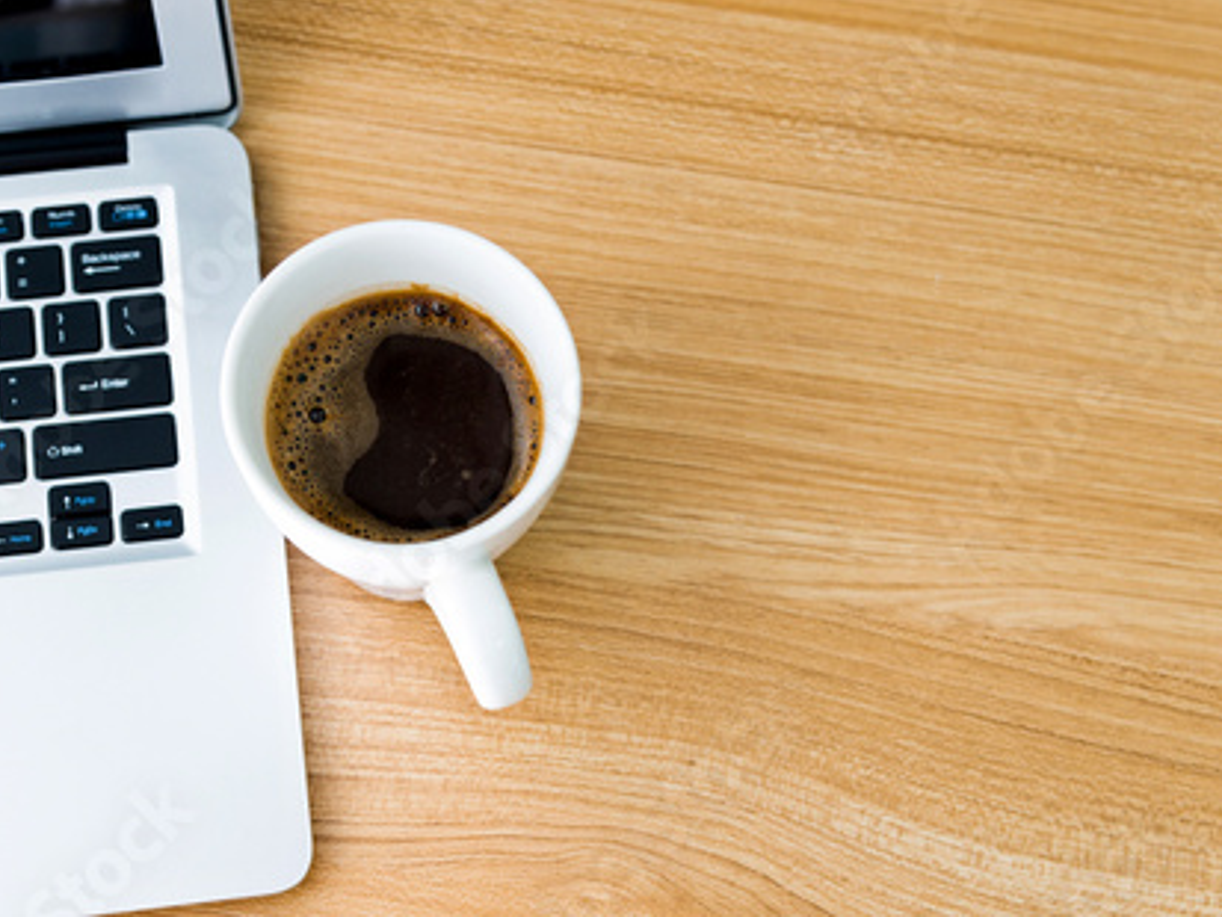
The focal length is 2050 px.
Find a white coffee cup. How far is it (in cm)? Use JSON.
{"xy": [466, 548], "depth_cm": 50.5}
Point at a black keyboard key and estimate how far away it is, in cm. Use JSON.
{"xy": [105, 448], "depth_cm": 56.8}
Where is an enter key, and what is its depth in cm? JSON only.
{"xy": [116, 383], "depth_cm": 57.3}
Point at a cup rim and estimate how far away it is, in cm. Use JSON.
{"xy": [258, 433], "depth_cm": 53.1}
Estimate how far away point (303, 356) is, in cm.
55.0
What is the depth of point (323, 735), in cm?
57.3
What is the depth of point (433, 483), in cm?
55.1
